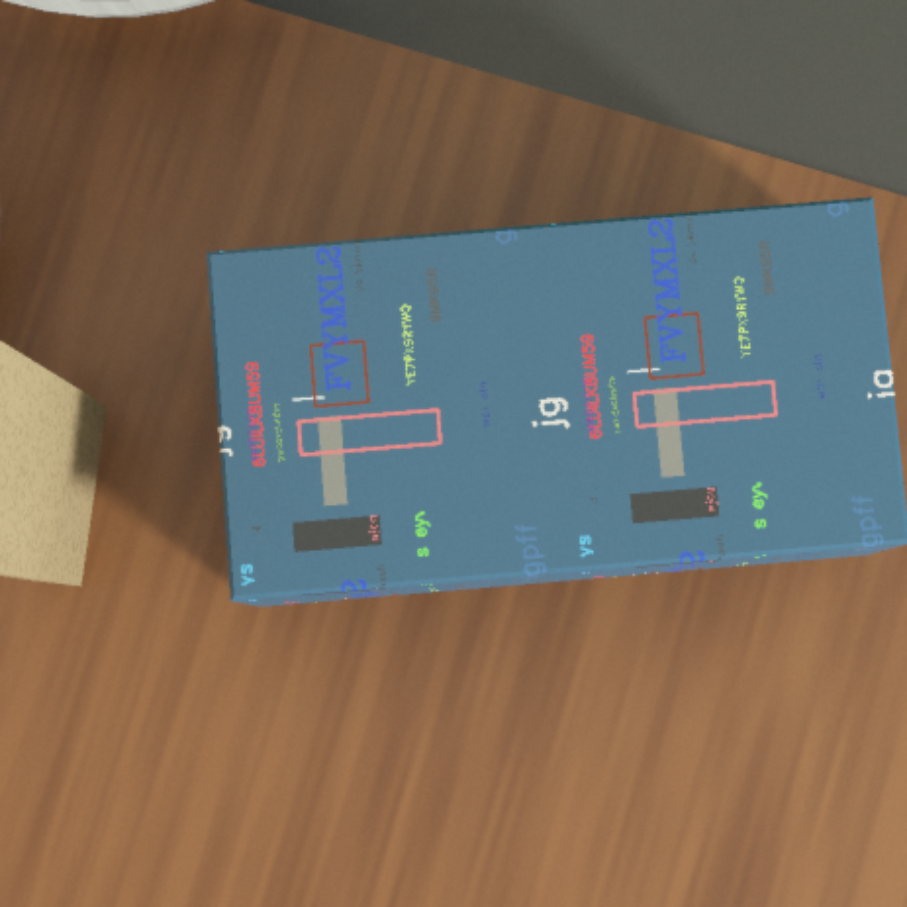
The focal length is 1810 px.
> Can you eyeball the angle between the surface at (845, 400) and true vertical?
approx. 90 degrees
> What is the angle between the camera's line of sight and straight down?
approx. 6 degrees
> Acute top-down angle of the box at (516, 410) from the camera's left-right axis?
approx. 5 degrees
